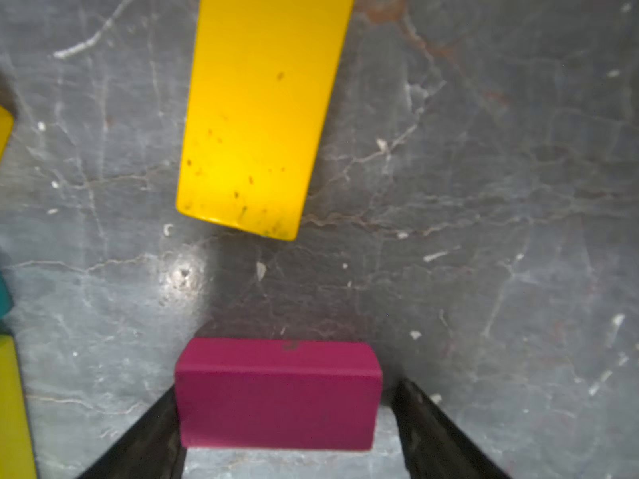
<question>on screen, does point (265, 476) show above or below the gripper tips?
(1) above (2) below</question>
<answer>2</answer>
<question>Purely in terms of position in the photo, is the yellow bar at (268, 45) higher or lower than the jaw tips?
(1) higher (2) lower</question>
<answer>1</answer>
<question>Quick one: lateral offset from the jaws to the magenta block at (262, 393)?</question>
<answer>1.2 centimeters left.</answer>
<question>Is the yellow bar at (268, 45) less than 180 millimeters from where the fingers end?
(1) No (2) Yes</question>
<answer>2</answer>
